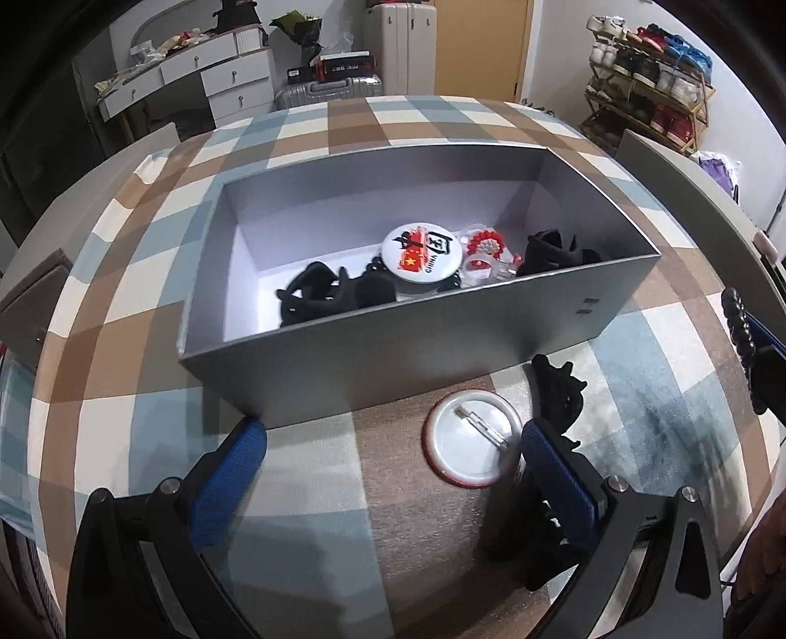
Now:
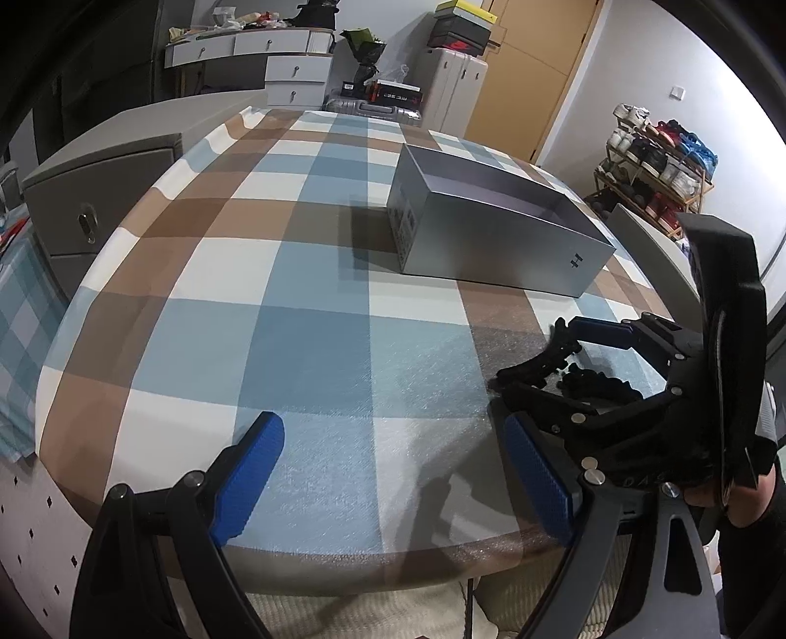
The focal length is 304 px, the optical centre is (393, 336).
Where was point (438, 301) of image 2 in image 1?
[317, 467]
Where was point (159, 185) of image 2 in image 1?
[54, 324]
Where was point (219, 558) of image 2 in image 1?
on the gripper
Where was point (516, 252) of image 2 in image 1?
[445, 350]
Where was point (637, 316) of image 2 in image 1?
[687, 316]
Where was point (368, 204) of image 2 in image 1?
hidden
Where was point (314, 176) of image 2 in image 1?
[186, 245]
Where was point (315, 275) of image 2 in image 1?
[165, 451]
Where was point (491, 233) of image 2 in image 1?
[362, 351]
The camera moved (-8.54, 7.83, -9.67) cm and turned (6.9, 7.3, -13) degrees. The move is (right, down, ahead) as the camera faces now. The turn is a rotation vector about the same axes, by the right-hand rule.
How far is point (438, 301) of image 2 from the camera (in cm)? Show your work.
In image 1: (317, 467)
Lens distortion: too large to triangulate
Depth ≈ 19.6 cm
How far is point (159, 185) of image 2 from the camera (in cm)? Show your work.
In image 1: (54, 324)
Lens distortion: too large to triangulate
Depth ≈ 19.6 cm
